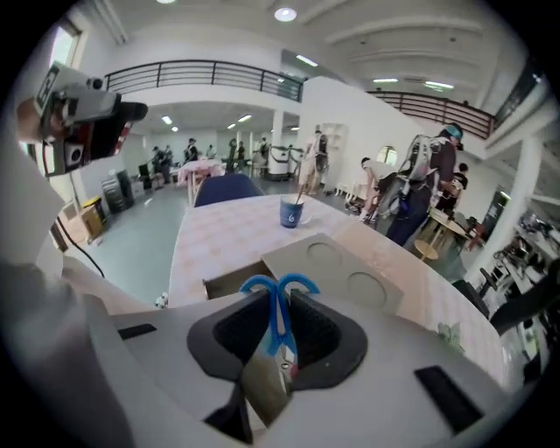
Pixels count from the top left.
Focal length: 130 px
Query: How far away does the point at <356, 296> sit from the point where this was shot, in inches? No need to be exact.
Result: 8 inches
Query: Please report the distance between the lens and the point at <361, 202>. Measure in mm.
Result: 3153 millimetres
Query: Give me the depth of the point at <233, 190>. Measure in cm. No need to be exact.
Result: 72 centimetres
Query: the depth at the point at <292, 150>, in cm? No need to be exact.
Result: 418 centimetres
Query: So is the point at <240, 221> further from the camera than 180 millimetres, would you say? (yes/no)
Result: yes
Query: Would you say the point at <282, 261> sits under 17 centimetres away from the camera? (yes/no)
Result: no
